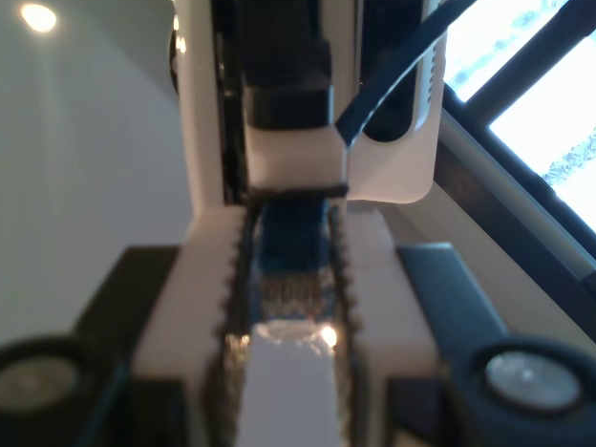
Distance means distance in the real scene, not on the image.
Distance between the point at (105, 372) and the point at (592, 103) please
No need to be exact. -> roughly 9 ft
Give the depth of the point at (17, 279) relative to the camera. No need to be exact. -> roughly 5 ft
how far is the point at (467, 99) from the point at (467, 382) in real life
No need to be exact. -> roughly 9 ft
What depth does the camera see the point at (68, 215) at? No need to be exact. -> roughly 6 ft
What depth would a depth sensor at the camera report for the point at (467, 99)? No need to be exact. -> roughly 9 ft
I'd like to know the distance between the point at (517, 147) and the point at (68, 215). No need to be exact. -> roughly 6 ft
